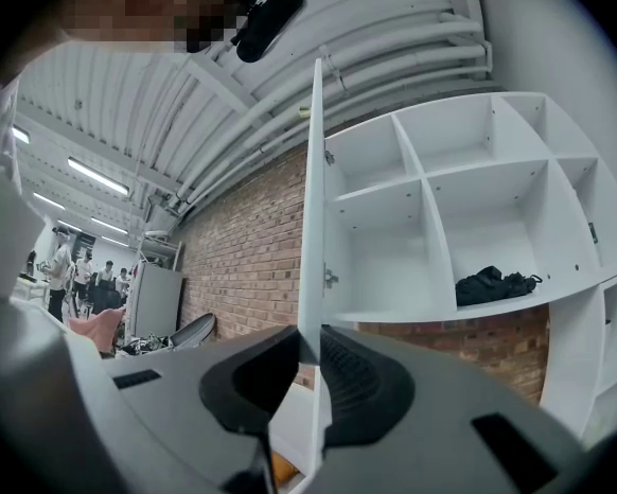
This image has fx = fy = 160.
depth of point [275, 210] (inches) = 43.6
point [266, 151] depth (inches) = 50.5
point [297, 204] z distance from camera (inches) = 39.5
point [388, 229] distance to camera (inches) = 22.0
more distant of point [356, 168] / point [331, 126] = point [331, 126]
point [348, 298] z distance from camera (inches) = 20.0
point-to-point distance point [331, 126]–point [356, 168] (inches) = 29.0
